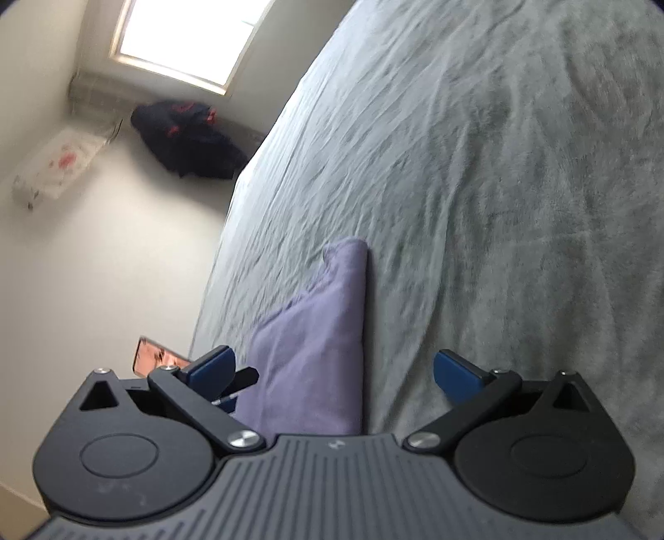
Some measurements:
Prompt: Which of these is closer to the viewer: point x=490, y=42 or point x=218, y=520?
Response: Point x=218, y=520

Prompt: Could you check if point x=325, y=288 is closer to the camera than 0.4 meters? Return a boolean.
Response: True

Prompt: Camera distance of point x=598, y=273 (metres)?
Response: About 0.081 meters

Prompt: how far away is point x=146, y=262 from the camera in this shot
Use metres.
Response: About 1.927 meters

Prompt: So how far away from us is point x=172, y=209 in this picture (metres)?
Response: About 2.234 meters

